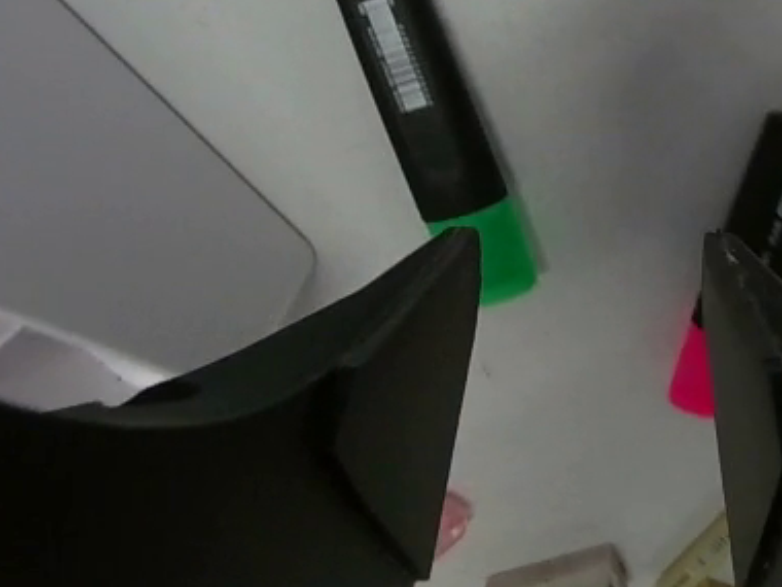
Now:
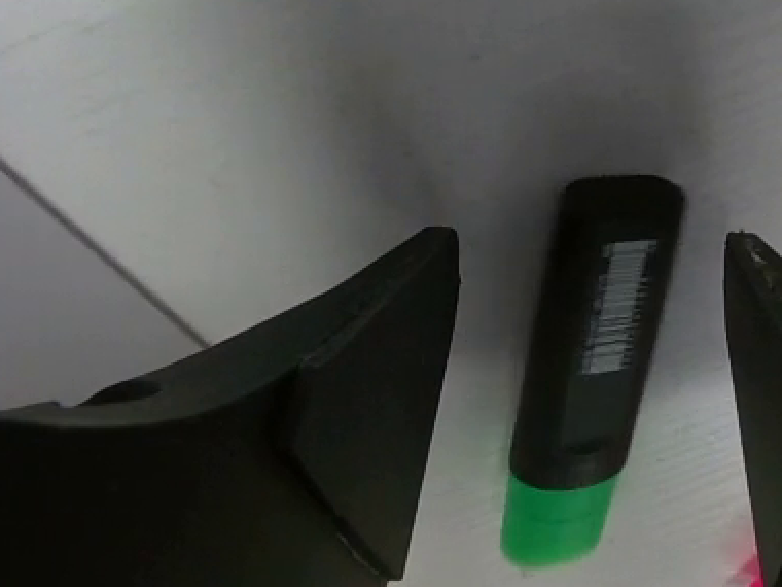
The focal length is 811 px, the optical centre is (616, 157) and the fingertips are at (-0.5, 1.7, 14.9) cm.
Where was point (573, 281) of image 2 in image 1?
[360, 42]
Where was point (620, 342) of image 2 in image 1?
[414, 81]
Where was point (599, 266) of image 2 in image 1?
[364, 23]
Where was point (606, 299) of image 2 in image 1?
[382, 47]
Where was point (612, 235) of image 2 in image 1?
out of view
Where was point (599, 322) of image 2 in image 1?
[389, 65]
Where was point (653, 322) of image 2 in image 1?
[445, 62]
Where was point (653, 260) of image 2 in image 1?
[398, 10]
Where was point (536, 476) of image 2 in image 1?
[433, 212]
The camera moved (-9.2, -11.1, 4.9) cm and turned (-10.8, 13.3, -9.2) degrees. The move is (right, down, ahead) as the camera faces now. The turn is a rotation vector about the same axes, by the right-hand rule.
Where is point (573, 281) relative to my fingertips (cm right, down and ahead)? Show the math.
In image 1: (360, 42)
Lens distortion: small
Corrected for the turn = (360, 42) rotated by (10.8, -13.3, 9.2) degrees = (151, -207)
Parallax in y = -207 - 281 = -488 px
Pixels from centre = -207 - 157 = -364 px
Depth = (focal length * move down - pixels from centre * move ahead) / parallax = (811 * (-11.1) - (-364) * 4.9) / (-488) = (-9002.1 - (-1783.6)) / (-488) = -7218.5 / (-488) = 14.8 cm
Right of the camera = (x - centre x) * depth / focal length = (573 - 616) * 14.8 / 811 = -0.8 cm
Down from the camera = (y - centre y) * depth / focal length = (281 - 157) * 14.8 / 811 = 2.3 cm
Offset = (right, down, depth) - fingertips = (-0.8, 2.3, 14.8) - (-0.5, 1.7, 14.9) = (-0.3, 0.6, -0.1) cm
Between the fingers? yes
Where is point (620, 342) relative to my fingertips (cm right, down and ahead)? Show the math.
In image 1: (414, 81)
Lens distortion: small
Corrected for the turn = (414, 81) rotated by (10.8, -13.3, 9.2) degrees = (215, -145)
Parallax in y = -145 - 342 = -487 px
Pixels from centre = -145 - 157 = -302 px
Depth = (focal length * move down - pixels from centre * move ahead) / parallax = (811 * (-11.1) - (-302) * 4.9) / (-487) = (-9002.1 - (-1479.8)) / (-487) = -7522.3 / (-487) = 15.4 cm
Right of the camera = (x - centre x) * depth / focal length = (620 - 616) * 15.4 / 811 = 0.1 cm
Down from the camera = (y - centre y) * depth / focal length = (342 - 157) * 15.4 / 811 = 3.5 cm
Offset = (right, down, depth) - fingertips = (0.1, 3.5, 15.4) - (-0.5, 1.7, 14.9) = (0.6, 1.8, 0.5) cm
Between the fingers? maybe
